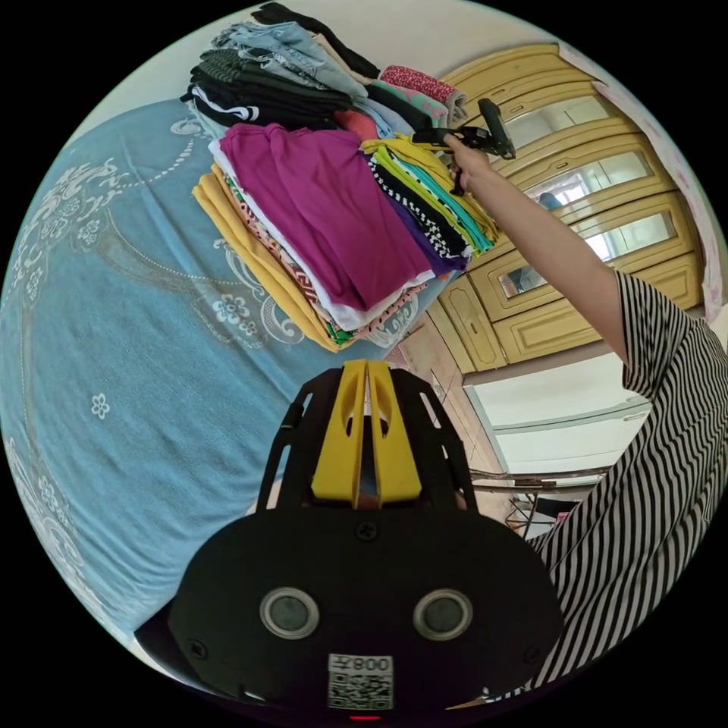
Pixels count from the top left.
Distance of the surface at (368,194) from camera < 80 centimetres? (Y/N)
Y
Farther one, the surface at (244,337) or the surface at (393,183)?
The surface at (393,183) is the more distant one.
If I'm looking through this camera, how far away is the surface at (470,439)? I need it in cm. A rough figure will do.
I'd say 215 centimetres.
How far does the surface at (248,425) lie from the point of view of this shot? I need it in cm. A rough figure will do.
I'd estimate 31 centimetres.
